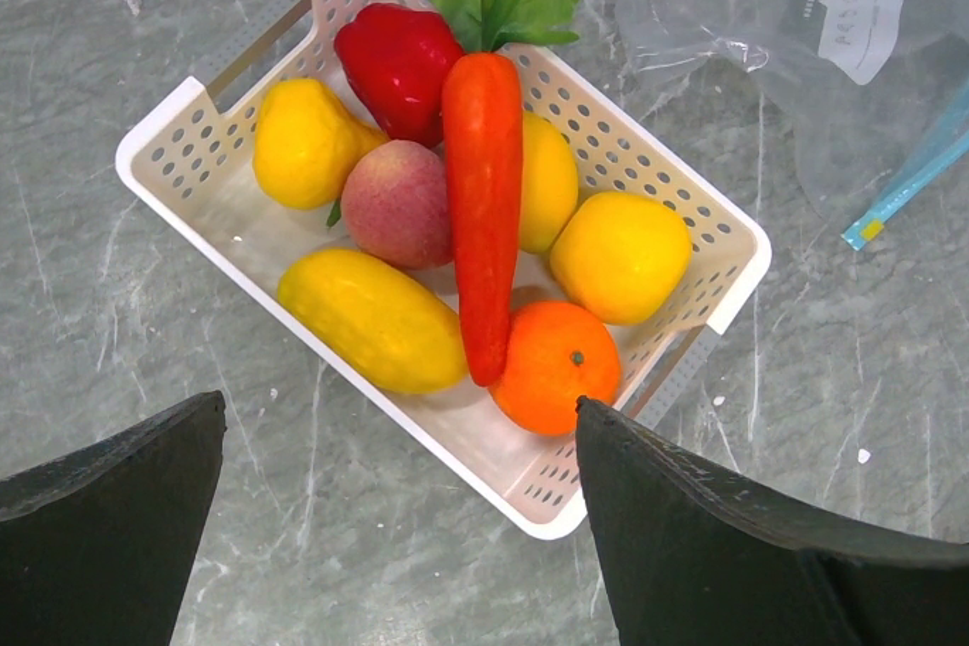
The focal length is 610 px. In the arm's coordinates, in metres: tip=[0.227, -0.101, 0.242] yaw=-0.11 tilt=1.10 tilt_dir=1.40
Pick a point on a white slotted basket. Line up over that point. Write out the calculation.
White slotted basket: pixel (184, 150)
Where the gripper would land: (366, 442)
Gap right in the picture: about -0.107 m
Gap up in the picture: about 0.154 m
Picture right, in the arm's axes = (cos(yaw), sin(yaw)) = (cos(-0.11), sin(-0.11)) = (0.994, -0.110)
Picture up, in the arm's axes = (-sin(yaw), cos(yaw)) = (0.110, 0.994)
Move = gap right * picture right + gap up * picture up = -0.107 * (0.994, -0.110) + 0.154 * (0.110, 0.994) = (-0.089, 0.165) m
Target = tip + move = (0.227, -0.101) + (-0.089, 0.165) = (0.138, 0.064) m
Length of the move = sqrt((-0.089)^2 + 0.165^2) = 0.187 m
Already lined up (within 0.02 m)? 0.187 >= 0.02, so no
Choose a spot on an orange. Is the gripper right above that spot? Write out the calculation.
Orange: pixel (564, 360)
Where the gripper would land: (366, 442)
Gap right in the picture: about 0.100 m
Gap up in the picture: about 0.041 m
Picture right, in the arm's axes = (cos(yaw), sin(yaw)) = (cos(-0.11), sin(-0.11)) = (0.994, -0.110)
Picture up, in the arm's axes = (-sin(yaw), cos(yaw)) = (0.110, 0.994)
Move = gap right * picture right + gap up * picture up = 0.100 * (0.994, -0.110) + 0.041 * (0.110, 0.994) = (0.104, 0.030) m
Target = tip + move = (0.227, -0.101) + (0.104, 0.030) = (0.331, -0.071) m
Length of the move = sqrt(0.104^2 + 0.030^2) = 0.108 m
Lined up (within 0.02 m)? 0.108 >= 0.02, so no
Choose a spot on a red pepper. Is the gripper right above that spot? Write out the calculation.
Red pepper: pixel (397, 48)
Where the gripper would land: (366, 442)
Gap right in the picture: about 0.008 m
Gap up in the picture: about 0.215 m
Picture right, in the arm's axes = (cos(yaw), sin(yaw)) = (cos(-0.11), sin(-0.11)) = (0.994, -0.110)
Picture up, in the arm's axes = (-sin(yaw), cos(yaw)) = (0.110, 0.994)
Move = gap right * picture right + gap up * picture up = 0.008 * (0.994, -0.110) + 0.215 * (0.110, 0.994) = (0.032, 0.213) m
Target = tip + move = (0.227, -0.101) + (0.032, 0.213) = (0.259, 0.112) m
Length of the move = sqrt(0.032^2 + 0.213^2) = 0.215 m
Lined up (within 0.02 m)? 0.215 >= 0.02, so no
